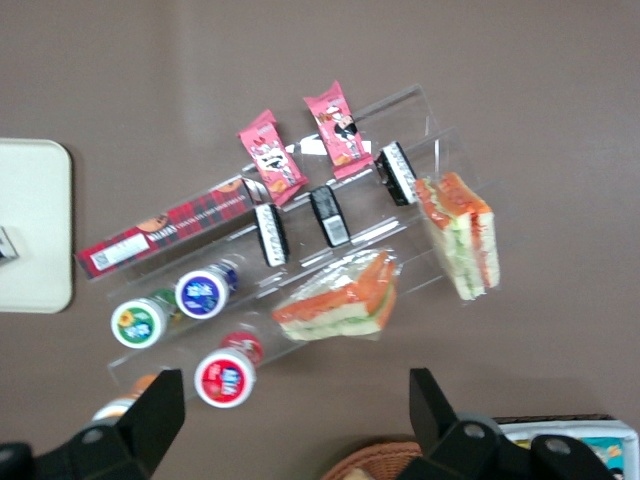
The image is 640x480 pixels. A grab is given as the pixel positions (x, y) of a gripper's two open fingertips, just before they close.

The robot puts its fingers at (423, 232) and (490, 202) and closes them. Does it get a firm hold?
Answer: Yes

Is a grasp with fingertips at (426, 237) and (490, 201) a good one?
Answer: Yes

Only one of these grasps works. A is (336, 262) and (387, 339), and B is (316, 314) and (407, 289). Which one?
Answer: A

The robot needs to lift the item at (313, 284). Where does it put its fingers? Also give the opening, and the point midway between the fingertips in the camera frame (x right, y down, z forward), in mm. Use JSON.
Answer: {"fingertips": [[324, 268], [368, 347]], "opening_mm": 89, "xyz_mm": [21, 66, 372]}

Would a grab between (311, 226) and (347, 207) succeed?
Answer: Yes

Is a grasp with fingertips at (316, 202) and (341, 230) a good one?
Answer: No

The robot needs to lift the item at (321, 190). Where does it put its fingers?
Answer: [[310, 225], [348, 209]]

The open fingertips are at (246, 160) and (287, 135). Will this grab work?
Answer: Yes

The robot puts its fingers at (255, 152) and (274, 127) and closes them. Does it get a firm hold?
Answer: No

